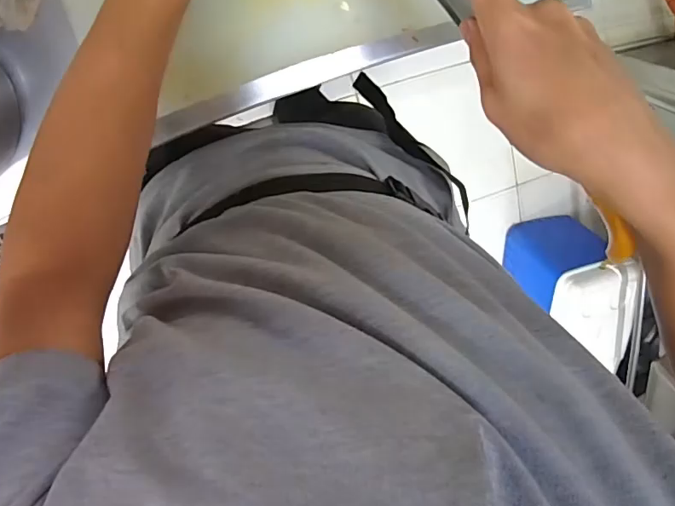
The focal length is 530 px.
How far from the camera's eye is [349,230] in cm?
31.2

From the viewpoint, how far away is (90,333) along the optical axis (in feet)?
0.901

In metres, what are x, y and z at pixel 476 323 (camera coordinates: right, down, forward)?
(0.066, 0.033, 0.242)

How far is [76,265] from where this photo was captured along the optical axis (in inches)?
10.21

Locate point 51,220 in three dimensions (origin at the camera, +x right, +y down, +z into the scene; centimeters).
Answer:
(-15.4, -1.7, 25.2)

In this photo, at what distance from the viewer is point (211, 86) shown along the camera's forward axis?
366 millimetres

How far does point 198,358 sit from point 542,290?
1.284 meters

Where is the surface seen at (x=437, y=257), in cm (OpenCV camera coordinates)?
(5.9, 0.2, 30.6)

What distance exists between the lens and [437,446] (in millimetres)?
174

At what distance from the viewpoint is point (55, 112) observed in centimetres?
25.9

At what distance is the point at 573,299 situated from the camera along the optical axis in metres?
1.307

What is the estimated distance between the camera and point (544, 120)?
21.6cm

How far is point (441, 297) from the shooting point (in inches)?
10.36
